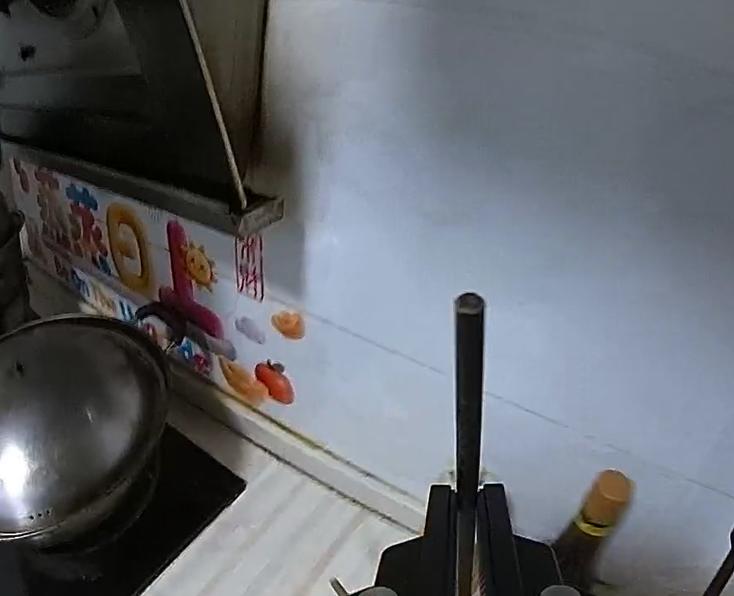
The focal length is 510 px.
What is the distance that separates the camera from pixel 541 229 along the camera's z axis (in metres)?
0.338

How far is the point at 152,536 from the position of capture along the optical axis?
51.6cm

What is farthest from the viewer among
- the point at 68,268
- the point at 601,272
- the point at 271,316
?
the point at 68,268

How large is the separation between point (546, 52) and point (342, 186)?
198mm

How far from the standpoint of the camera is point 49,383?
46.5 cm

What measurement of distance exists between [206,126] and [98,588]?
1.583ft

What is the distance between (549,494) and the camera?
1.421ft

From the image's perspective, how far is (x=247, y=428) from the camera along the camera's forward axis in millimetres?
656

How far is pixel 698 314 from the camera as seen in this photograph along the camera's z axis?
29.2cm

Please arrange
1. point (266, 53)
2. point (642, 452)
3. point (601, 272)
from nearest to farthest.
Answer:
point (601, 272)
point (642, 452)
point (266, 53)

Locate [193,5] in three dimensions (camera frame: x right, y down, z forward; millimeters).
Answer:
(-137, -218, 321)

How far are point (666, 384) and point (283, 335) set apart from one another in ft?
1.249

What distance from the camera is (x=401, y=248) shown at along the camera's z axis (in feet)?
1.356

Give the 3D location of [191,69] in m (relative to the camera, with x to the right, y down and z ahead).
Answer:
(-0.121, -0.152, 0.303)

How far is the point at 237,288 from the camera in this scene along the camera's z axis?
55.7cm

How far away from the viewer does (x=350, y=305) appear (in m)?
0.473

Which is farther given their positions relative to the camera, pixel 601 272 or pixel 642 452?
pixel 642 452

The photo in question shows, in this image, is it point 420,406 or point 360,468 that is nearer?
point 420,406

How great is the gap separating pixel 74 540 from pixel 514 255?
50.6cm

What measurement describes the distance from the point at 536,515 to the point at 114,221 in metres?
0.660

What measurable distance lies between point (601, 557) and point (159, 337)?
58.6 cm

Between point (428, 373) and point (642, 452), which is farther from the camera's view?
point (428, 373)

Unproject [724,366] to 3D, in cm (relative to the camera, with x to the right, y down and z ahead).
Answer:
(24.8, 4.2, 29.2)
